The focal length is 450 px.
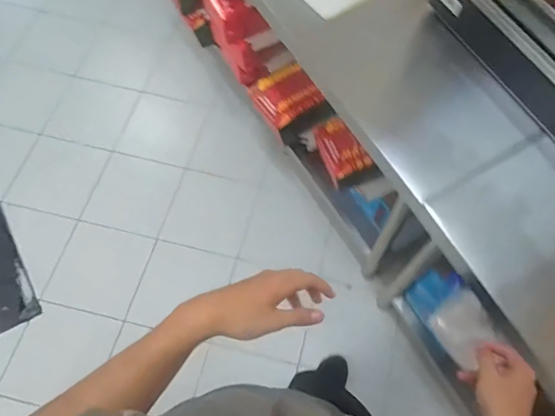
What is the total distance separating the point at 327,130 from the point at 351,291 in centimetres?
58.8

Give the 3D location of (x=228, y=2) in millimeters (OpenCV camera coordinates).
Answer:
(-152, -649, 1415)

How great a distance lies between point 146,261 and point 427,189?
1161 mm

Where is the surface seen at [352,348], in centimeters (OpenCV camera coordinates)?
(25.0, 46.3, 145.4)

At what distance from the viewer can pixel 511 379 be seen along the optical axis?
516mm

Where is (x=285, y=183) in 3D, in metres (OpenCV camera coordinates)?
(0.034, -0.097, 1.794)

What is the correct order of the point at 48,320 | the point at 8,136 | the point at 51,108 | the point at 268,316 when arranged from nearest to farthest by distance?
1. the point at 268,316
2. the point at 48,320
3. the point at 8,136
4. the point at 51,108

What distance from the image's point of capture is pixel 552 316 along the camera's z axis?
3.071 feet

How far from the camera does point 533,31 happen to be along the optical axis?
0.854 meters

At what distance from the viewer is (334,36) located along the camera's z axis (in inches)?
44.81

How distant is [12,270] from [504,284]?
1.594 metres

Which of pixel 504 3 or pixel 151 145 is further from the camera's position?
pixel 151 145

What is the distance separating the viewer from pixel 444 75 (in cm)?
100.1

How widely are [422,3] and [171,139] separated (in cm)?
118.0

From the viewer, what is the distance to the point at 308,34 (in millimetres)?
1169

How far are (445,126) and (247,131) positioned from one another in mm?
954

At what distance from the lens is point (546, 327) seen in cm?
94.4

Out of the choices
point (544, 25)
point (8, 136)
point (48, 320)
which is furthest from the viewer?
point (8, 136)

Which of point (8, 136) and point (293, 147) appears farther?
point (8, 136)

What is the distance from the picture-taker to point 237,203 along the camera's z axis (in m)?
1.849

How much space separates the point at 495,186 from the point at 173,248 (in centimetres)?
125.2

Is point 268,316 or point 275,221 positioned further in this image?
point 275,221

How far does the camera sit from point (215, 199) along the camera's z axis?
73.33 inches
